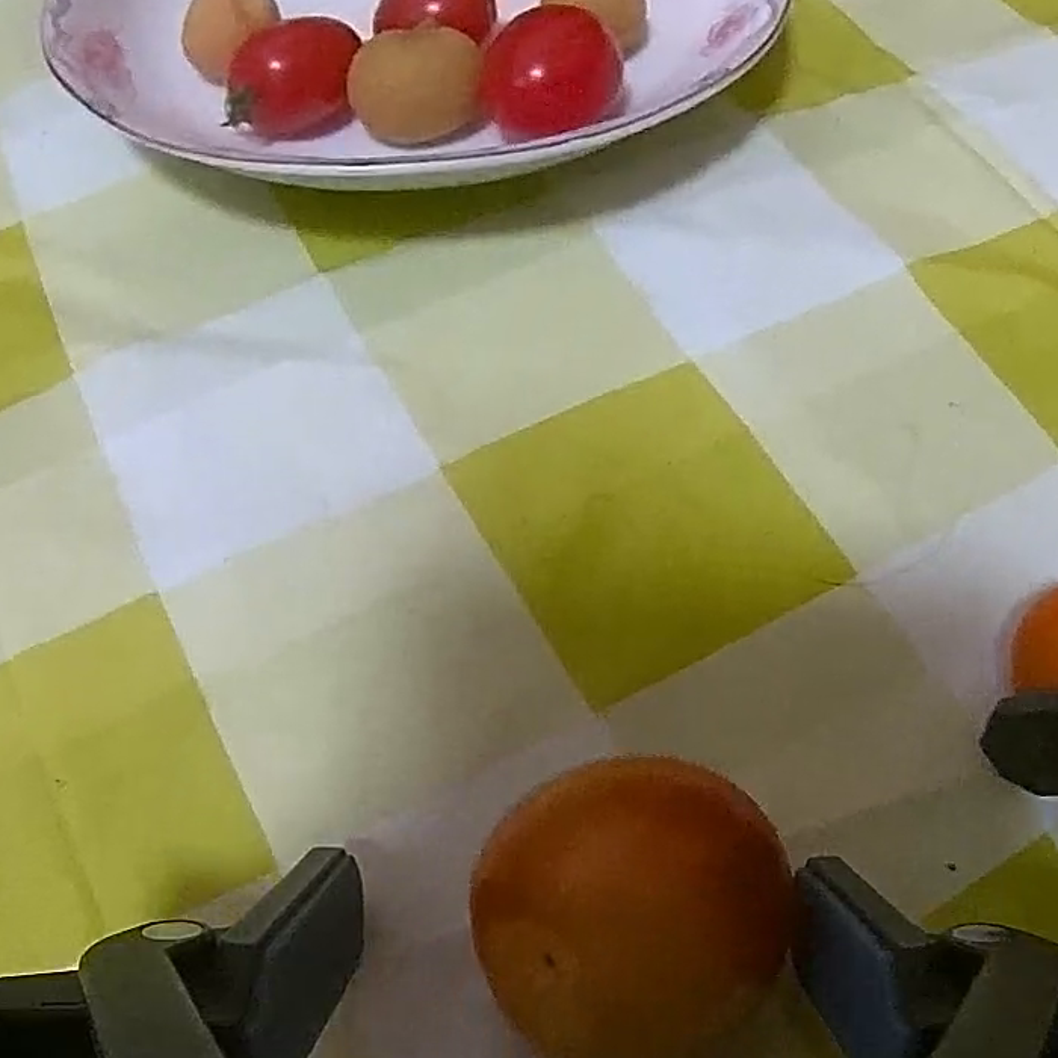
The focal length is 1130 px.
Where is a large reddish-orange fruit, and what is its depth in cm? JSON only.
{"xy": [632, 897], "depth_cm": 12.7}
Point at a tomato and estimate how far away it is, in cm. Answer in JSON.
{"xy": [549, 79], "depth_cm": 21.7}
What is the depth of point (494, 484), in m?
0.208
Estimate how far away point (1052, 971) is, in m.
0.095
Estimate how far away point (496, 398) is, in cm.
21.7
